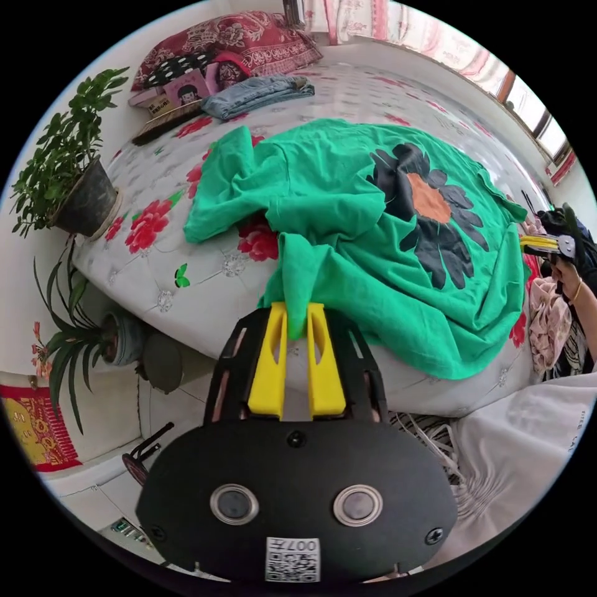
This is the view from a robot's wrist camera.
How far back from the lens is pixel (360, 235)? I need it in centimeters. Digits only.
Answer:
21
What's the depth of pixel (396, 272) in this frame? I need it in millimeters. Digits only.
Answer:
204
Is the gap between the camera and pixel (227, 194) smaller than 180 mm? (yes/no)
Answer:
No.
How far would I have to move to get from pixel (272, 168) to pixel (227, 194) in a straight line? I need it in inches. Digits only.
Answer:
3
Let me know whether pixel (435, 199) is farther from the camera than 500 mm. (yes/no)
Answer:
No.
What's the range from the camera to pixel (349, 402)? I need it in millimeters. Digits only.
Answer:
63
